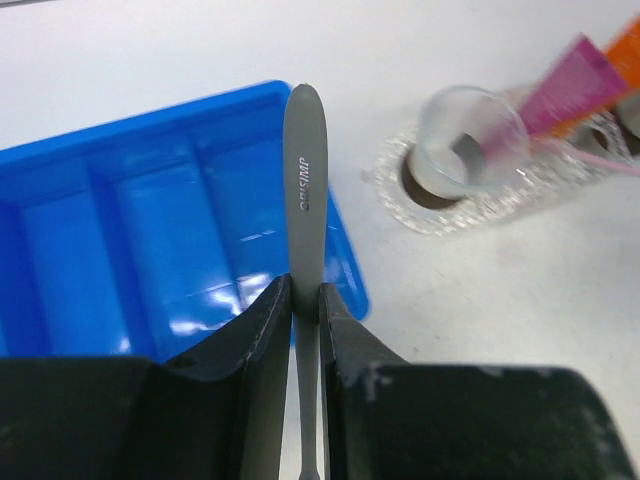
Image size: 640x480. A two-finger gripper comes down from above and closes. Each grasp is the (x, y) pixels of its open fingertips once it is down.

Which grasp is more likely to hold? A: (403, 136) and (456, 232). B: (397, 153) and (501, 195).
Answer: B

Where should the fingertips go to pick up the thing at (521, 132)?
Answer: [[420, 106], [453, 210]]

